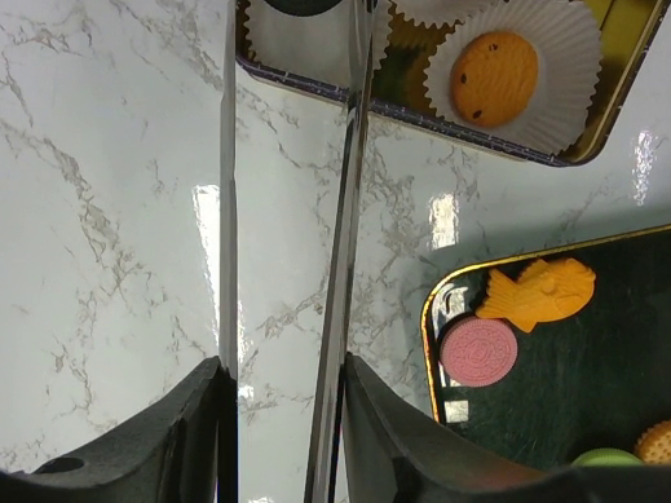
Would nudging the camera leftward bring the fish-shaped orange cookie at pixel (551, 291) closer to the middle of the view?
no
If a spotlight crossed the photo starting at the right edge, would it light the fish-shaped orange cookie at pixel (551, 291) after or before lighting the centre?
before
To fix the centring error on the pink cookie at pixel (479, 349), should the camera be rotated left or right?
right
